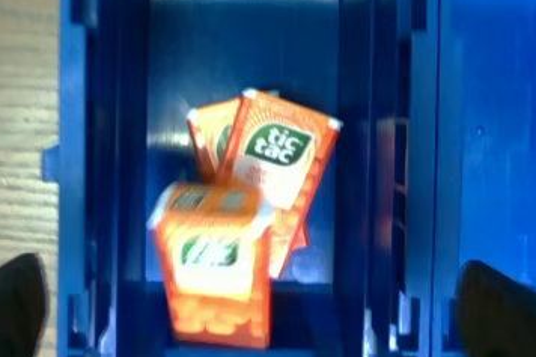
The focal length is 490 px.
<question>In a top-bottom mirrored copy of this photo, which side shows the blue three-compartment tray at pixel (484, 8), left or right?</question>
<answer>right</answer>
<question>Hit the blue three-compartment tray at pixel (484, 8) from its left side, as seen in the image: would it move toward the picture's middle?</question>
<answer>no</answer>
